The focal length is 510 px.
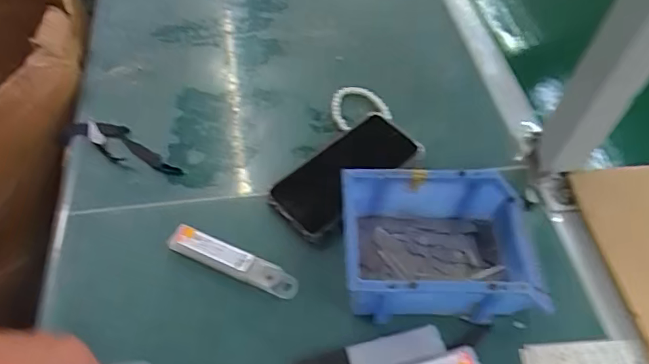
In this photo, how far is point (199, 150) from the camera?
0.56m

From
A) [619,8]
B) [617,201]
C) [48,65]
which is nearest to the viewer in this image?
[619,8]

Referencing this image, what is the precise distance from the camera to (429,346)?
0.43m

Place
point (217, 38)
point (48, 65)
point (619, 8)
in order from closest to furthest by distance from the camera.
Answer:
1. point (619, 8)
2. point (48, 65)
3. point (217, 38)

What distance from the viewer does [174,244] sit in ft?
1.56

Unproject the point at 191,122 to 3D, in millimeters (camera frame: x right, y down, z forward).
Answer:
(-153, -68, 581)

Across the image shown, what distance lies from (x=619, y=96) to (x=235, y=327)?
0.39 metres

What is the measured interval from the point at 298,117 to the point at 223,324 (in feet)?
0.83

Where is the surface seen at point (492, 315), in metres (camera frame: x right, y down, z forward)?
(0.149, 0.119, 0.448)

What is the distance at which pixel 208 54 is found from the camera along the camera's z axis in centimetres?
65.6

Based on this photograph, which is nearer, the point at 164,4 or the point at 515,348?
the point at 515,348

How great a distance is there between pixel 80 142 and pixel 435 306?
0.41m

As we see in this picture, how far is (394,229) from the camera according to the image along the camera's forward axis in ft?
1.63

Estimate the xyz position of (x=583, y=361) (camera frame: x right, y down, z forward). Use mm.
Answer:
(222, 153, 433)

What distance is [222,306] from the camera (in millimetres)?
451

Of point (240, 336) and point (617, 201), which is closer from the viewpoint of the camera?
point (240, 336)

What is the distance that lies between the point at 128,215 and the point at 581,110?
43.4 centimetres

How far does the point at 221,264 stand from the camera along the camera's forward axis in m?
0.47

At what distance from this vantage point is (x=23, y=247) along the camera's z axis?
63.0 cm

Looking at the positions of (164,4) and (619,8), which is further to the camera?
(164,4)

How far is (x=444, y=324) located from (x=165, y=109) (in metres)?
0.39

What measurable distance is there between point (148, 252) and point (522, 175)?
1.298 ft

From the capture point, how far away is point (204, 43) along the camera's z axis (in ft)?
2.19
